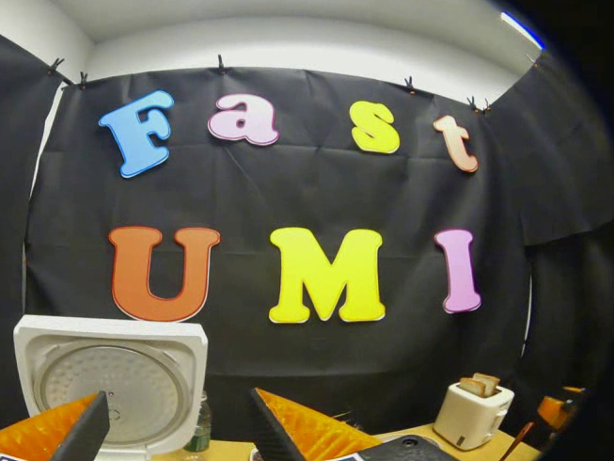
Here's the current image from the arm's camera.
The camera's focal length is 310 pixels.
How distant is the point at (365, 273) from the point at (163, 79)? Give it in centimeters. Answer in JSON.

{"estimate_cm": 100.3}

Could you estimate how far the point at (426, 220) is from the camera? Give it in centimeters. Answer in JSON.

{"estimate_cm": 91.9}

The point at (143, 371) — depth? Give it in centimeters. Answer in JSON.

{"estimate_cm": 26.5}

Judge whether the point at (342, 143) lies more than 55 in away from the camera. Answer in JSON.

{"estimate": false}

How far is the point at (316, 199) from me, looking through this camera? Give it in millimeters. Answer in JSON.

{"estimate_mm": 868}

